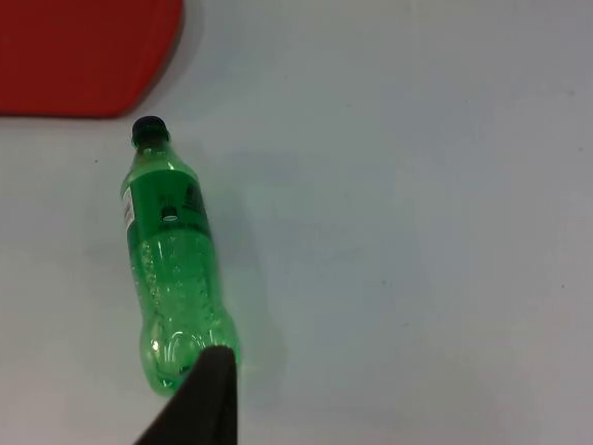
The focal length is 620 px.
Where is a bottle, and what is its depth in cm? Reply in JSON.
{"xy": [186, 317], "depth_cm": 37.1}
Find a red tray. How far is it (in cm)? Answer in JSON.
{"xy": [57, 41], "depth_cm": 67.6}
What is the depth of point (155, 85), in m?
0.62
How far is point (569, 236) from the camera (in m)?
0.48
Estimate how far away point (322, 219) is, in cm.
50.4
